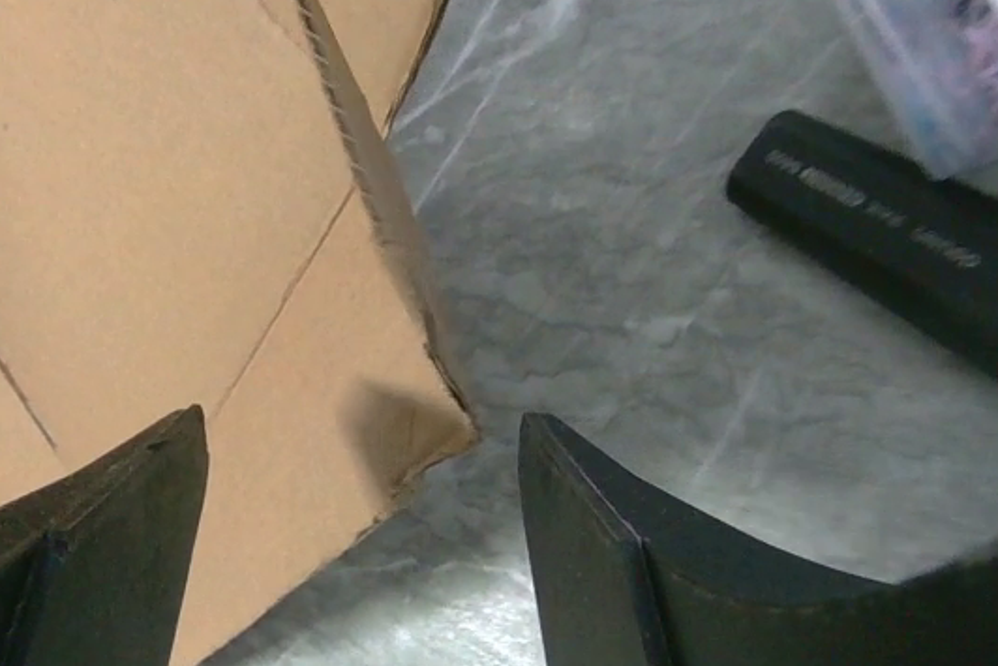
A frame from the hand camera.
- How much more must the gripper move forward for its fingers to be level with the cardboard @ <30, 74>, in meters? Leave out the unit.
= 0.120
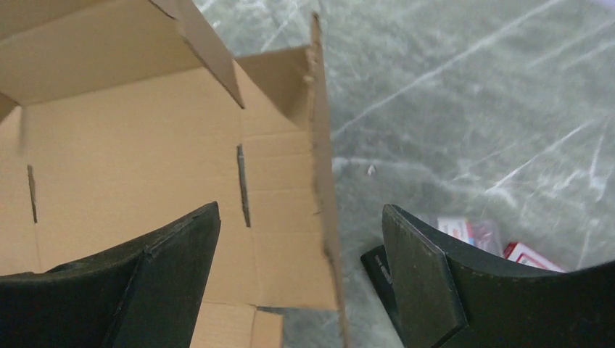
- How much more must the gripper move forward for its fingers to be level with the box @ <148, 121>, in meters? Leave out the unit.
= 0.120
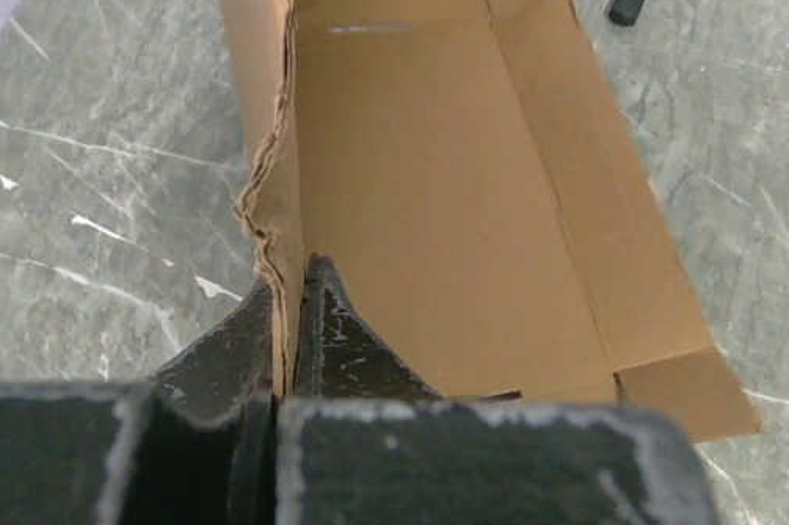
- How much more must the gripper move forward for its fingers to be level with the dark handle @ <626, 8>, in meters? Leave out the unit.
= 0.310
